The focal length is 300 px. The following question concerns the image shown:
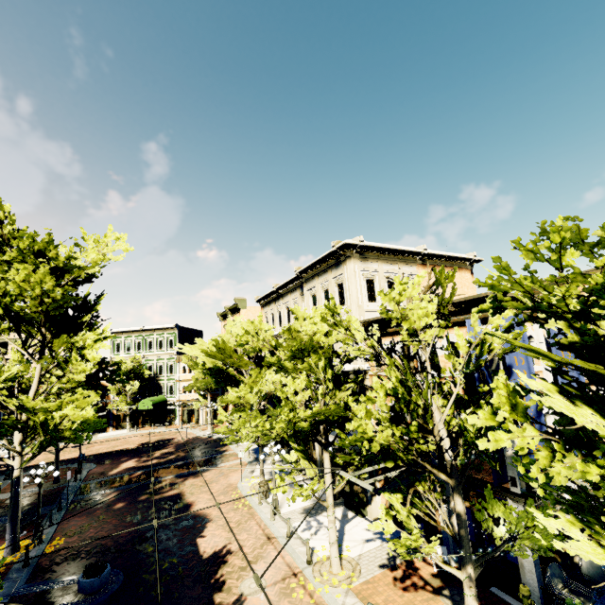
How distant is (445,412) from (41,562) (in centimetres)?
1893

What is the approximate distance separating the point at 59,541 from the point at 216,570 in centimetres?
948

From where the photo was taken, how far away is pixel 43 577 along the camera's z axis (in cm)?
1278

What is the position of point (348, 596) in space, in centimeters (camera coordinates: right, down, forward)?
(156, 1005, 1032)

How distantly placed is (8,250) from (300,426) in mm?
17189

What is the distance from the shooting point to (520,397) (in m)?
4.26

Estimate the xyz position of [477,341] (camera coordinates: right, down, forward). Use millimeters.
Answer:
(4995, 1118, 8617)

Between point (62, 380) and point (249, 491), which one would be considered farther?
point (62, 380)

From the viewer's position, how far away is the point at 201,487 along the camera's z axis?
20844mm

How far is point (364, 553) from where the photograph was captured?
40.9 ft

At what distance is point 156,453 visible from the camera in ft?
98.6

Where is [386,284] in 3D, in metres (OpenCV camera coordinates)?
(5.00, -1.10, 18.06)

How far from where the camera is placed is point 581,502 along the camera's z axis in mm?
4621

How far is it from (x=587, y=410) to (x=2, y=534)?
85.2 ft

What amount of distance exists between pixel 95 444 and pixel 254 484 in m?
26.7

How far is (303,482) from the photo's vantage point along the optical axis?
19906mm

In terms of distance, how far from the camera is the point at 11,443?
16078 millimetres

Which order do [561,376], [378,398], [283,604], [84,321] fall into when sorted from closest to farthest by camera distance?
[561,376]
[378,398]
[283,604]
[84,321]

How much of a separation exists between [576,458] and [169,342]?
48.1 metres

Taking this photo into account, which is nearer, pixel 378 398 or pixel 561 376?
pixel 561 376

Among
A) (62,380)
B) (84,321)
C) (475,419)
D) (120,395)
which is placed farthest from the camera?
(120,395)

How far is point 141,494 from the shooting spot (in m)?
20.4

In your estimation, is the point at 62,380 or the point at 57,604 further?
the point at 62,380
